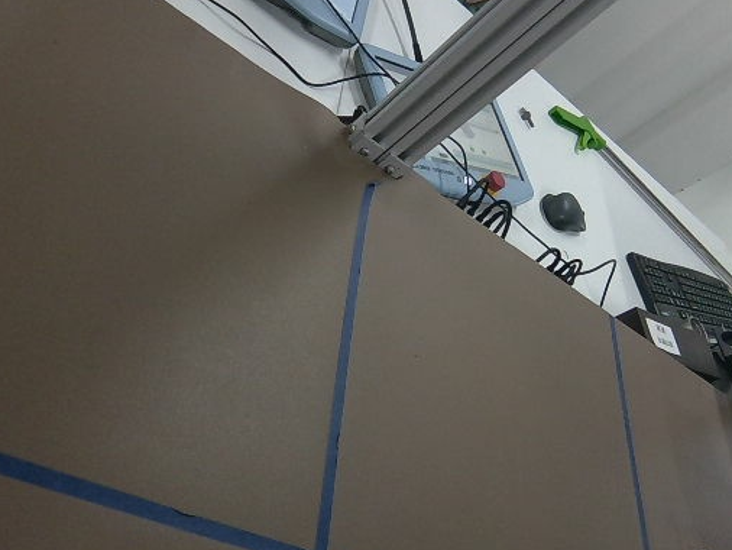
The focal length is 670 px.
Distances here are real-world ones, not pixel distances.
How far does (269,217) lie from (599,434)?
42.7cm

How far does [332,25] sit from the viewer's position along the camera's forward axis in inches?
34.47

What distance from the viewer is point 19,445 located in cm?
35.4

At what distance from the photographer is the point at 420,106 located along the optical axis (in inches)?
23.54

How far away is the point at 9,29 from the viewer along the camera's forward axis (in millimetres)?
464

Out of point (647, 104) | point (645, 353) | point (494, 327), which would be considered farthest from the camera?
point (647, 104)

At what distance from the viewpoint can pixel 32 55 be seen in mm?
466

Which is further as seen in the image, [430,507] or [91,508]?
[430,507]

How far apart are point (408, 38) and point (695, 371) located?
0.697m

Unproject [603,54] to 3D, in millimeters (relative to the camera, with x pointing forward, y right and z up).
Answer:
(2671, 965, 897)

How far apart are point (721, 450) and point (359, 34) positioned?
74.8 centimetres

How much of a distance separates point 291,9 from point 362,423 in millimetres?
573

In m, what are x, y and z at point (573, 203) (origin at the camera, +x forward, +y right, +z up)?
(1.099, 0.345, 0.119)

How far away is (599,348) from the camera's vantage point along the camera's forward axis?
31.29 inches

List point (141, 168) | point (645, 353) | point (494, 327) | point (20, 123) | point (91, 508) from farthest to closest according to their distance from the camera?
point (645, 353) > point (494, 327) > point (141, 168) > point (20, 123) > point (91, 508)

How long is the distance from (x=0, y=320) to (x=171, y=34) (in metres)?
0.293

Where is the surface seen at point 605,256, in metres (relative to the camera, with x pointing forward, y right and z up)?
(1.180, 0.427, 0.032)

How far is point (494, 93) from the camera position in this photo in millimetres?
582

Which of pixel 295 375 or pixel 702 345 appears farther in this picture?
pixel 702 345

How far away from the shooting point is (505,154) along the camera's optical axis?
3.396 ft

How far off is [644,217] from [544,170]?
0.355 metres

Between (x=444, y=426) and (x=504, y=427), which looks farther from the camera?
(x=504, y=427)

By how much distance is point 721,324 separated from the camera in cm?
135.3
